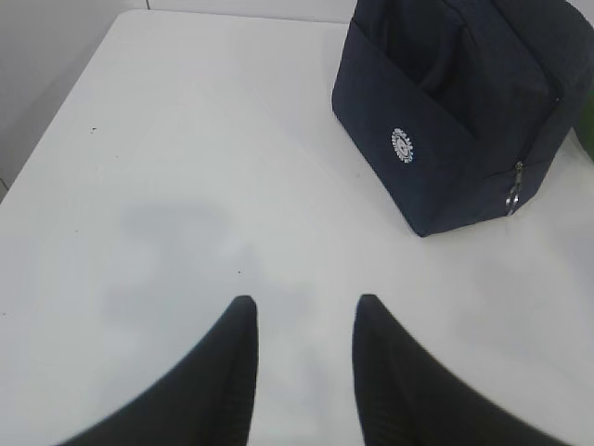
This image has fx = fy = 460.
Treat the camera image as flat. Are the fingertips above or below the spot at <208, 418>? above
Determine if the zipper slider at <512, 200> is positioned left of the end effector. no
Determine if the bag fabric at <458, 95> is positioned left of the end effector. no
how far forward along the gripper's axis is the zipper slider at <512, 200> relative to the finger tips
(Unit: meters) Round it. 0.24 meters
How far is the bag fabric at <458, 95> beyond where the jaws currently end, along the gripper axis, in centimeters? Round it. 21 centimeters
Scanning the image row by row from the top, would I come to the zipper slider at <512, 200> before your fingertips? yes
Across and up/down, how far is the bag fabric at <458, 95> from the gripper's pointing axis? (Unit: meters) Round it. 0.10 meters right and 0.03 meters up
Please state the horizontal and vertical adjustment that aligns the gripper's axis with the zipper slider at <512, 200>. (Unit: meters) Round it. 0.16 meters right and 0.05 meters down
